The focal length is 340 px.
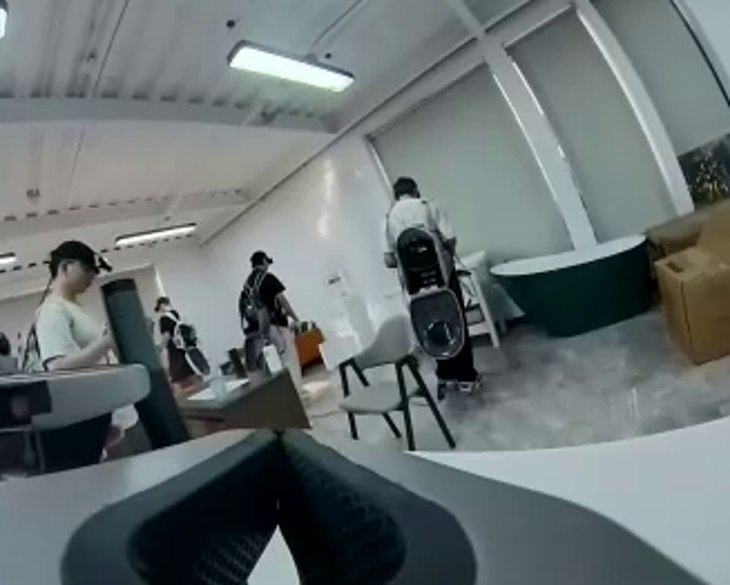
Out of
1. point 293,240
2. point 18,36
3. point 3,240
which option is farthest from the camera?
point 293,240

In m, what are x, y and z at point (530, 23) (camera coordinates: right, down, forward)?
(1.707, -2.442, 2.622)

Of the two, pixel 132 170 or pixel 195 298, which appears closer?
pixel 132 170

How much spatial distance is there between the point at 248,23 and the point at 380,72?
1723 millimetres

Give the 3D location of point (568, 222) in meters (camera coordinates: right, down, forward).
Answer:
(1.920, -0.614, 3.046)

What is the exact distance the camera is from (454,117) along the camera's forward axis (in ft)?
11.03

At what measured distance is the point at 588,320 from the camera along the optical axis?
8.469ft

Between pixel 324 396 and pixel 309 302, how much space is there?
165.7cm

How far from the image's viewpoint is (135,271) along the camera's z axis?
4192 mm

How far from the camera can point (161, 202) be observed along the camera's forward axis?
3.74 metres

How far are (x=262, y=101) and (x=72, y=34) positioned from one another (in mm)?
1573

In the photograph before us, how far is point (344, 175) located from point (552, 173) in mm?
2296

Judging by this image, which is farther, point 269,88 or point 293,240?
point 293,240

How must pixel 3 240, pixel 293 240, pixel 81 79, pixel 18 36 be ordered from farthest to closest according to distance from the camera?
pixel 293 240, pixel 3 240, pixel 81 79, pixel 18 36

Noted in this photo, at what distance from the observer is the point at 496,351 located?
3034mm

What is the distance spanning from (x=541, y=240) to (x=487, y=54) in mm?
1877

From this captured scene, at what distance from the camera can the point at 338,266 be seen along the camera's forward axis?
14.498ft

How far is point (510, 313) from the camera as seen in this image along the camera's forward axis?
3.47 metres

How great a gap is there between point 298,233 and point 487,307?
2.70 m

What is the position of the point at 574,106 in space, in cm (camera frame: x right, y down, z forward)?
(201.2, -163.0, 275.5)

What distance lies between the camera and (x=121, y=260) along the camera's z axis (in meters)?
4.03

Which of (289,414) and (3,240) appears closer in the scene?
(289,414)

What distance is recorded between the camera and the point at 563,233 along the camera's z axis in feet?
10.31
